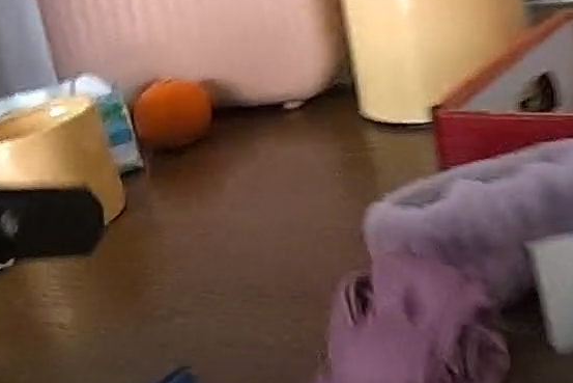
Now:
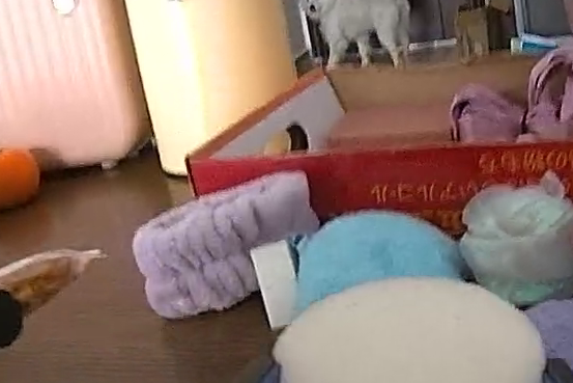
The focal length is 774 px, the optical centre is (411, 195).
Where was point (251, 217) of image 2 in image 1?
[542, 199]
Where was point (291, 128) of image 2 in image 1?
[540, 79]
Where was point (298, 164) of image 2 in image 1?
out of view
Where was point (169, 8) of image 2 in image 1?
out of view
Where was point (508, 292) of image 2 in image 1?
out of view
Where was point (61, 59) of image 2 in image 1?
out of view
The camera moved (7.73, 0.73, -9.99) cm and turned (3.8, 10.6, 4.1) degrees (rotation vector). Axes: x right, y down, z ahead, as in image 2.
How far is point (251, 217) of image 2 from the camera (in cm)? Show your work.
Match in image 1: (542, 199)
Lens distortion: small
With the camera's turn undone = (542, 199) rotated by (-3.8, -10.6, -4.1) degrees = (400, 246)
Disparity in x = 400 - 251 = 149 px
Pixels from centre = 400 - 411 = -11 px
Depth = (focal length · move right - pixels from centre · move ahead) / disparity = (774 · 7.73 - (-11) · (-9.99)) / 149 = (5983.02 - 109.89) / 149 = 5873.13 / 149 = 39.4 cm
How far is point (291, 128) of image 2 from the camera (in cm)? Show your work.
Match in image 1: (540, 79)
Lens distortion: small
With the camera's turn undone = (540, 79) rotated by (-3.8, -10.6, -4.1) degrees = (389, 129)
Disparity in x = 389 - 291 = 98 px
Pixels from centre = 389 - 411 = -22 px
Depth = (focal length · move right - pixels from centre · move ahead) / disparity = (774 · 7.73 - (-22) · (-9.99)) / 98 = (5983.02 - 219.78) / 98 = 5763.24 / 98 = 58.8 cm
